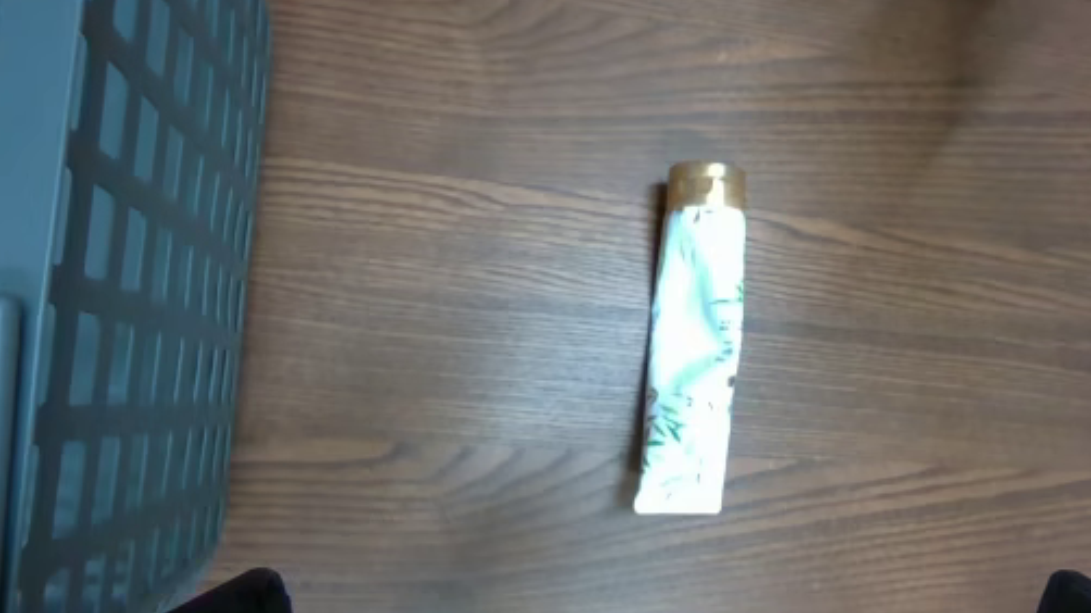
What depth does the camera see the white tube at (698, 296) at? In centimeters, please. About 41.9cm
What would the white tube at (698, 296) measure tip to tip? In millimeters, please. About 207mm
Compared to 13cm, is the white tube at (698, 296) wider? Nope
